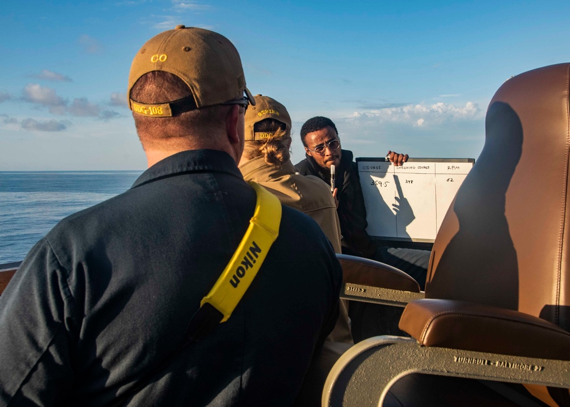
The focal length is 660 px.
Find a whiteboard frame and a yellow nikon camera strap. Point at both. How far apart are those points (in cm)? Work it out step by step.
Whiteboard frame: at (374, 222), depth: about 280.0 cm
Yellow nikon camera strap: at (239, 266), depth: about 130.8 cm
Offset in the image plane: about 47.2 cm
Depth offset = 280.0 - 130.8 = 149.2 cm
Total distance = sqrt(offset in the image plane^2 + depth offset^2) = sqrt(47.2^2 + 149.2^2) = 156.5 cm
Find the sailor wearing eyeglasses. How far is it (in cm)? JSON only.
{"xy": [353, 196], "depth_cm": 280.7}
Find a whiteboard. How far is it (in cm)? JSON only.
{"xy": [410, 195], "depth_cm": 274.5}
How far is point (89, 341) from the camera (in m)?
1.275
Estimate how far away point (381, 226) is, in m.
2.793
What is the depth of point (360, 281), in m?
1.746
